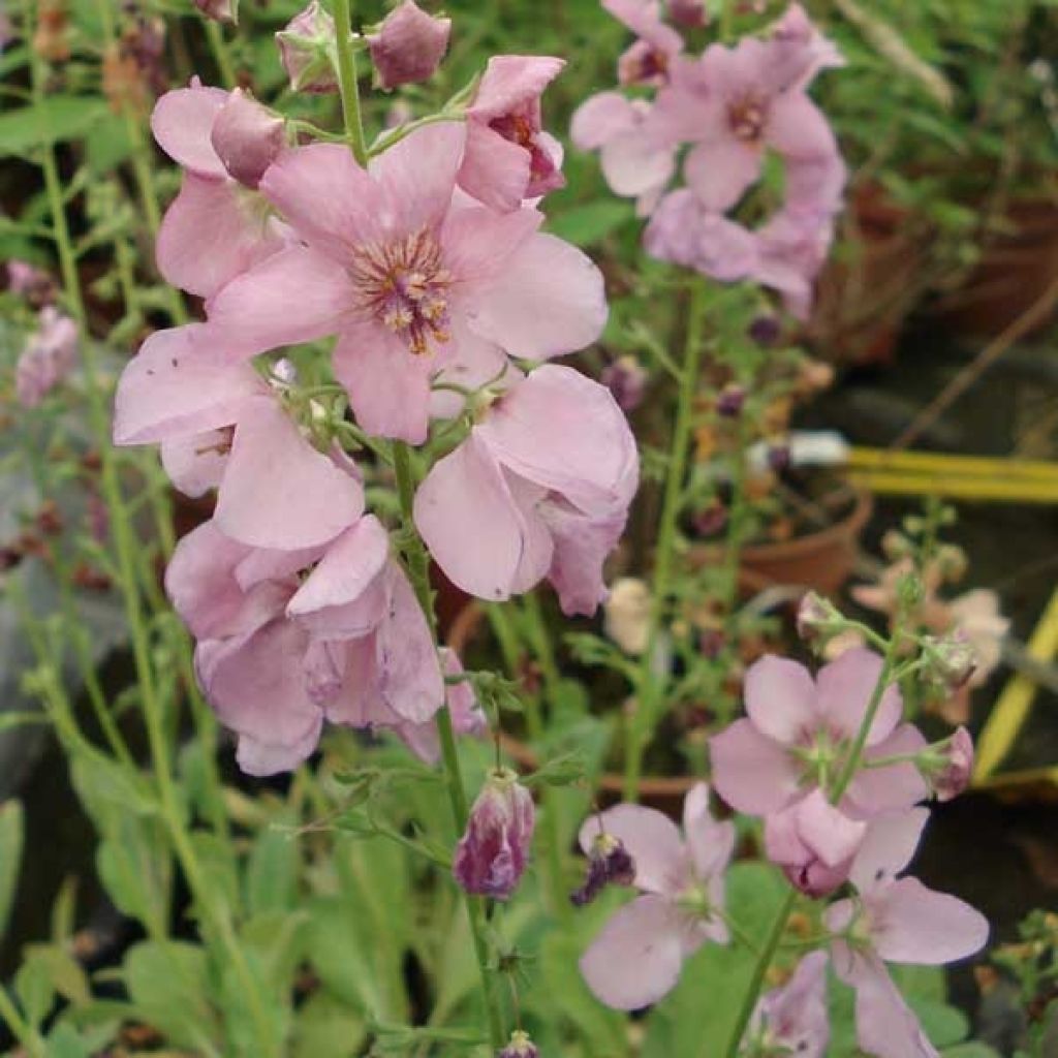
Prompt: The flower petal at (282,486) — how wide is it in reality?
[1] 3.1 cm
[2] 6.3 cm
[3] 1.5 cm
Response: [3] 1.5 cm

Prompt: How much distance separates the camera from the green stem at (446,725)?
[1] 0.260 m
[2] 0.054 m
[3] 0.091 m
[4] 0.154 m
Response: [1] 0.260 m

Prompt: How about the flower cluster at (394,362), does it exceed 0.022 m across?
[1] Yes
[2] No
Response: [1] Yes

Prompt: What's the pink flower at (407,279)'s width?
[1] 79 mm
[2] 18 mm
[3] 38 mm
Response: [3] 38 mm

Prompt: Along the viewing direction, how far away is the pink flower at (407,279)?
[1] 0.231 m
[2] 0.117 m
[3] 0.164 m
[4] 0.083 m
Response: [1] 0.231 m

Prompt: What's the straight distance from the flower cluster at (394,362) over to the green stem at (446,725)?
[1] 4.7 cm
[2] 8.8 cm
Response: [1] 4.7 cm

